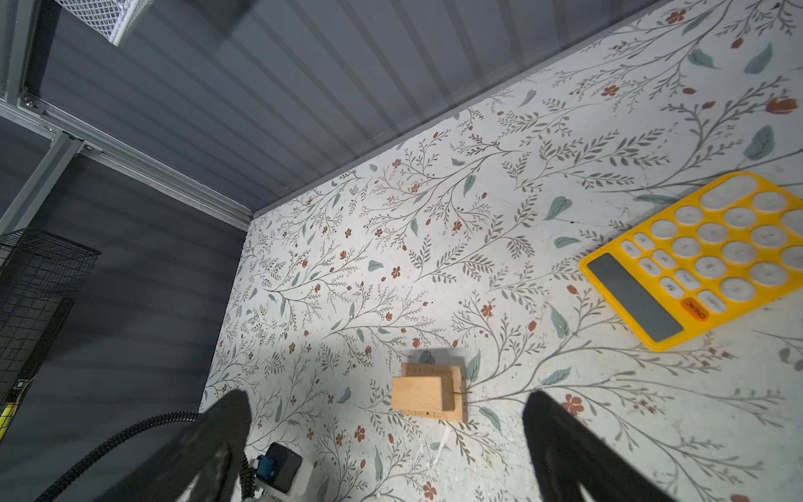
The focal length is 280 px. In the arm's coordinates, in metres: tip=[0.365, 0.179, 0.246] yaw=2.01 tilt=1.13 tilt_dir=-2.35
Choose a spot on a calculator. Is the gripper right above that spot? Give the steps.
Calculator: pixel (712, 258)
Spot straight below the gripper: (535, 417)
Error right in the image: about 0.155 m
Error up in the image: about 0.095 m
Image right, in the arm's axes = (cos(yaw), sin(yaw)) = (cos(2.01), sin(2.01)) = (-0.425, 0.905)
Image up, in the arm's axes = (-sin(yaw), cos(yaw)) = (-0.905, -0.425)
Move = error right * image right + error up * image up = 0.155 * (-0.425, 0.905) + 0.095 * (-0.905, -0.425) = (-0.152, 0.100) m
Target = tip + move = (0.365, 0.179) + (-0.152, 0.100) = (0.213, 0.279) m
Length of the move = sqrt((-0.152)^2 + 0.100^2) = 0.182 m
Lined up (within 0.02 m)? 0.182 >= 0.02, so no
